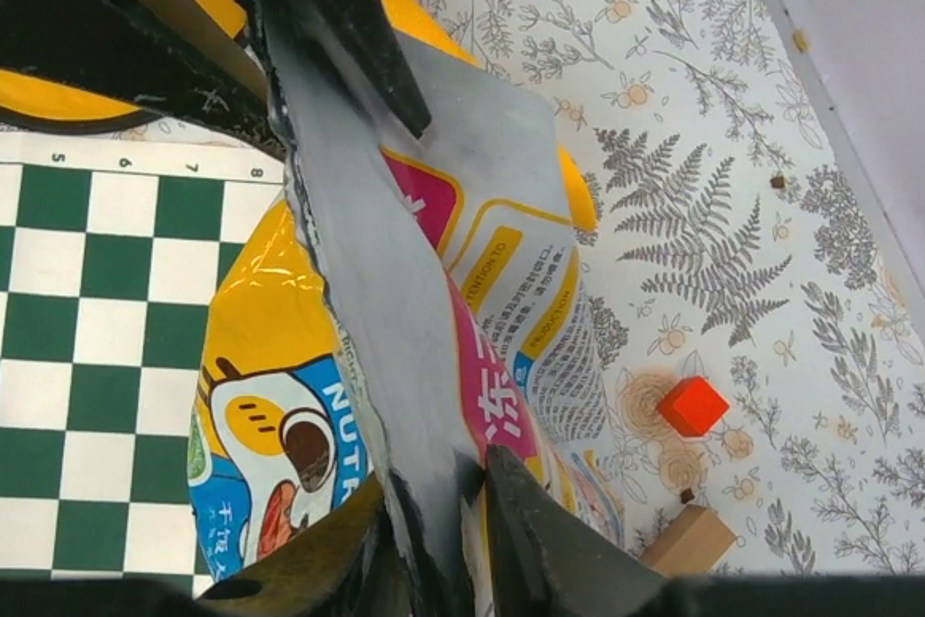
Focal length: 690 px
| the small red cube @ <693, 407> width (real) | 0.031 metres |
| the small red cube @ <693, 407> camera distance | 0.386 metres |
